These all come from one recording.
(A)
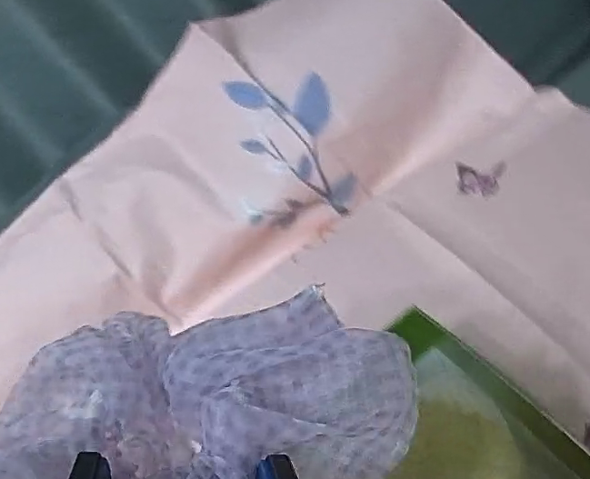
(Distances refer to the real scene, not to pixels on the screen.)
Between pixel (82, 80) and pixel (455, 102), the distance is 26in.
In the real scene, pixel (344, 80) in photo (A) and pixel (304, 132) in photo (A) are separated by 3in, point to point.
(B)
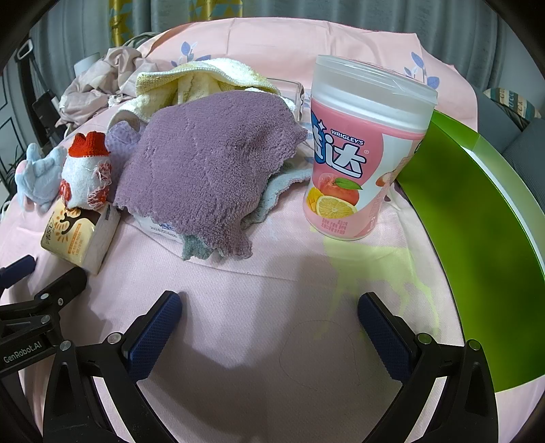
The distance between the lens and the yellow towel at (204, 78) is 6in.
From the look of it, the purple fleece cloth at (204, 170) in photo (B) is 4in from the camera.
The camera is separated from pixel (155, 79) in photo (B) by 5in.
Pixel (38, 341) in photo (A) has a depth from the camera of 23in.
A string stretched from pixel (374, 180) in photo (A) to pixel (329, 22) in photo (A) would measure 7in.
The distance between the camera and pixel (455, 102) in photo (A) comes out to 23in.
